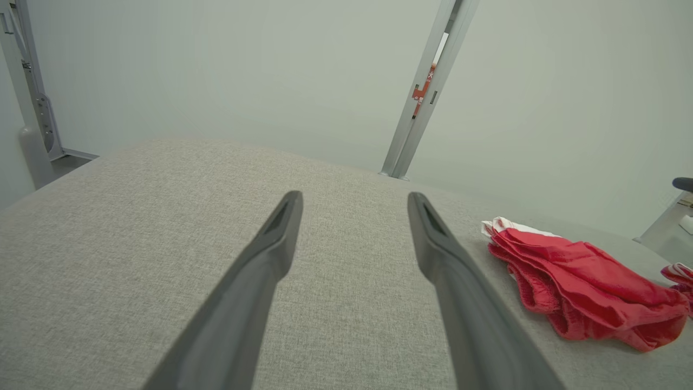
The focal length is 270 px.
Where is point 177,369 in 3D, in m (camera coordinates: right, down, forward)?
(-0.032, 0.035, 0.048)

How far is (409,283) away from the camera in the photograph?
0.862ft

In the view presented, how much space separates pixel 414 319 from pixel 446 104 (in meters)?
0.620

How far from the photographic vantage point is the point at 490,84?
0.679 metres

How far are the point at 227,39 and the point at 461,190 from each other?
2.558 feet

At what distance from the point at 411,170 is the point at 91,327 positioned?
0.754 meters

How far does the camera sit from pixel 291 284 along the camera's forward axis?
0.230 metres

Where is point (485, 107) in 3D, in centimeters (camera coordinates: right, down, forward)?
(37.6, -21.4, 70.9)

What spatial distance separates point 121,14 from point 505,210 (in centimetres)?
96.5

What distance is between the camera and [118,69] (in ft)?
2.199

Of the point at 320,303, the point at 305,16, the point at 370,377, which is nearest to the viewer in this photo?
the point at 370,377

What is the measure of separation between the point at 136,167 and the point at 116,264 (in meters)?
0.169

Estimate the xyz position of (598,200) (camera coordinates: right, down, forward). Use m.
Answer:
(0.840, 0.047, 0.852)

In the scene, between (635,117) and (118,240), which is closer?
(118,240)

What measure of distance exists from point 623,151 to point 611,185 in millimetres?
120

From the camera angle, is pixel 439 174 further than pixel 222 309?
Yes

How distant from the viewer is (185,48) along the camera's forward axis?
0.646m

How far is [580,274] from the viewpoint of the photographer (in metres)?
0.248

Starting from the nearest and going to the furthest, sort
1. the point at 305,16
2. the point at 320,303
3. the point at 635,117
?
1. the point at 320,303
2. the point at 305,16
3. the point at 635,117

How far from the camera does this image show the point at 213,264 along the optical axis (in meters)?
0.229

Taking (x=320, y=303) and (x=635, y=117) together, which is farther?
(x=635, y=117)

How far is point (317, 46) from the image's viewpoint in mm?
642

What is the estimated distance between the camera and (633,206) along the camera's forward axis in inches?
33.99
